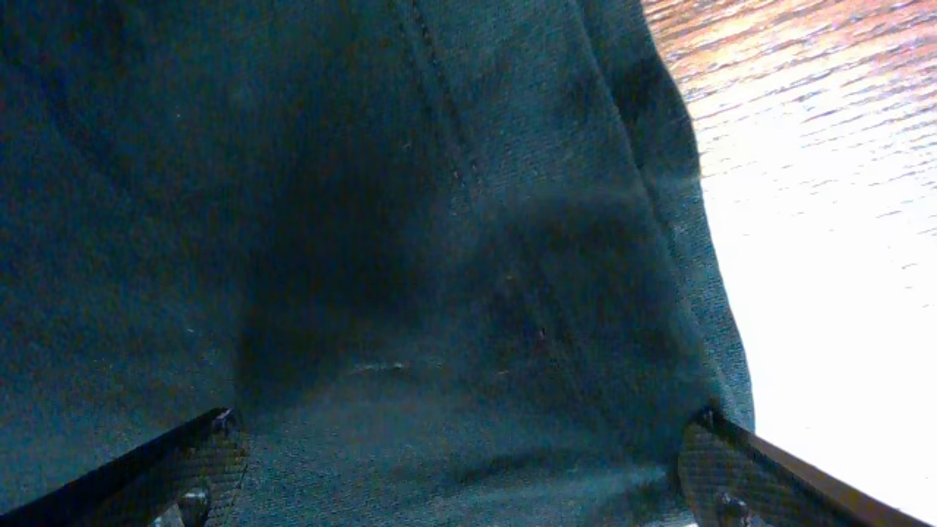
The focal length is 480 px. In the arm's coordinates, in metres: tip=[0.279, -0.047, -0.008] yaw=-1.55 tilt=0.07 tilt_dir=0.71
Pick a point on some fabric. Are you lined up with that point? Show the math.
Fabric: at (356, 232)
Spot straight below the gripper: (464, 420)
Offset right in the picture ~ -0.020 m
Offset up in the picture ~ 0.040 m
Picture right, in the arm's axes = (cos(yaw), sin(yaw)) = (cos(-1.55), sin(-1.55)) = (0.021, -1.000)
Picture up, in the arm's axes = (-sin(yaw), cos(yaw)) = (1.000, 0.021)
Move = offset right * picture right + offset up * picture up = -0.020 * (0.021, -1.000) + 0.040 * (1.000, 0.021) = (0.040, 0.021) m
Target = tip + move = (0.279, -0.047) + (0.040, 0.021) = (0.319, -0.026) m
Distance to move = sqrt(0.040**2 + 0.021**2) = 0.045 m
Lined up (within 0.02 m)? 0.045 >= 0.02, so no
